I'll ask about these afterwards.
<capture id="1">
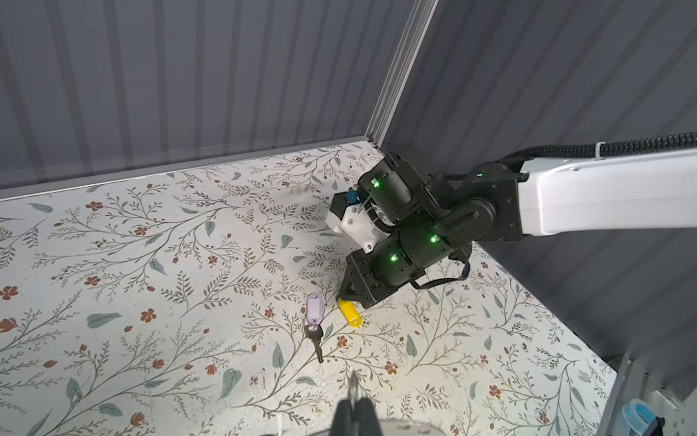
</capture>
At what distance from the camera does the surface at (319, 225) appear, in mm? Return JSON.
{"estimate_mm": 603}
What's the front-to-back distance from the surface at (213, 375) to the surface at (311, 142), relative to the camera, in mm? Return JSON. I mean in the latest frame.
{"estimate_mm": 454}
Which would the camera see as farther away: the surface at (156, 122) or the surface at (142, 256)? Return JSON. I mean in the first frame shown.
{"estimate": "surface at (156, 122)"}
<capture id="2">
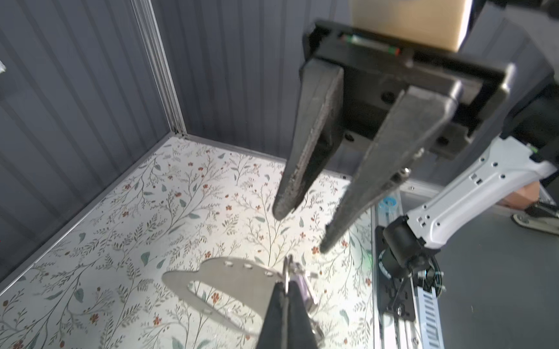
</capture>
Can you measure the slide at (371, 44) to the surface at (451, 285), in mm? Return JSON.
{"estimate_mm": 593}
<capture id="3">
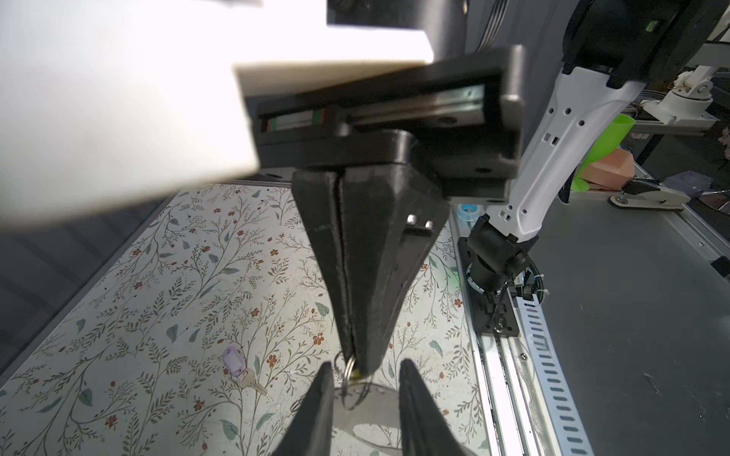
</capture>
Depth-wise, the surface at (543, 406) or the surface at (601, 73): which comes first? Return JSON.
{"estimate": "surface at (601, 73)"}
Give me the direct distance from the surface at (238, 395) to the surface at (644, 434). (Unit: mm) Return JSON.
{"estimate_mm": 556}
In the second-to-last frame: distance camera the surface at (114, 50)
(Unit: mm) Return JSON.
{"estimate_mm": 571}
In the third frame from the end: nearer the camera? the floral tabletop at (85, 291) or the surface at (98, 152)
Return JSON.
{"estimate": "floral tabletop at (85, 291)"}
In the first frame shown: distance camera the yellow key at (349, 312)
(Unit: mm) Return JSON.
{"estimate_mm": 479}
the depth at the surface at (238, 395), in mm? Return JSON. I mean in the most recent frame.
{"estimate_mm": 371}
